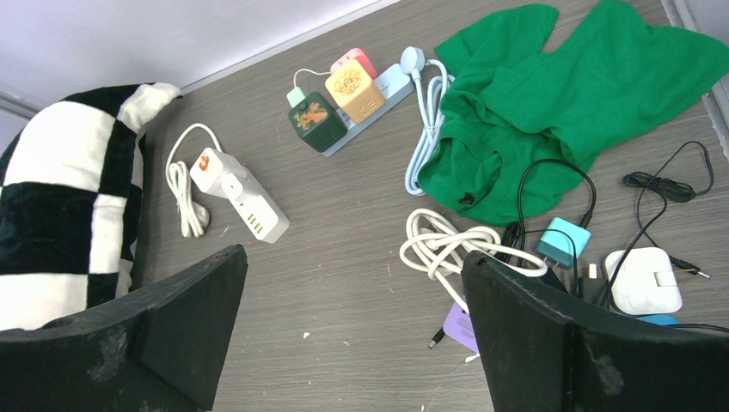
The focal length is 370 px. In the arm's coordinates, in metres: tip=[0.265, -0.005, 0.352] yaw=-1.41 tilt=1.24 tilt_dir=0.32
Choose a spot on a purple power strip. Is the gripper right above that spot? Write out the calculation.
Purple power strip: at (456, 325)
Where the gripper would land: (474, 308)
Gap right in the picture ≈ -0.016 m
Gap up in the picture ≈ -0.020 m
Picture right, in the arm's axes = (cos(yaw), sin(yaw)) = (cos(-1.41), sin(-1.41)) = (0.160, -0.987)
Picture up, in the arm's axes = (-sin(yaw), cos(yaw)) = (0.987, 0.160)
Move = gap right * picture right + gap up * picture up = -0.016 * (0.160, -0.987) + (-0.020) * (0.987, 0.160) = (-0.022, 0.013) m
Target = tip + move = (0.265, -0.005) + (-0.022, 0.013) = (0.243, 0.008) m
Distance to move = sqrt((-0.022)^2 + 0.013^2) = 0.026 m
Lined up (within 0.02 m)? 0.026 >= 0.02, so no
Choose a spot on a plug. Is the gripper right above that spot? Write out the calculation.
Plug: at (555, 248)
Where the gripper would land: (474, 308)
Gap right in the picture ≈ 0.095 m
Gap up in the picture ≈ 0.057 m
Picture right, in the arm's axes = (cos(yaw), sin(yaw)) = (cos(-1.41), sin(-1.41)) = (0.160, -0.987)
Picture up, in the arm's axes = (-sin(yaw), cos(yaw)) = (0.987, 0.160)
Move = gap right * picture right + gap up * picture up = 0.095 * (0.160, -0.987) + 0.057 * (0.987, 0.160) = (0.071, -0.085) m
Target = tip + move = (0.265, -0.005) + (0.071, -0.085) = (0.336, -0.090) m
Distance to move = sqrt(0.071^2 + (-0.085)^2) = 0.111 m
Lined up (within 0.02 m)? 0.111 >= 0.02, so no
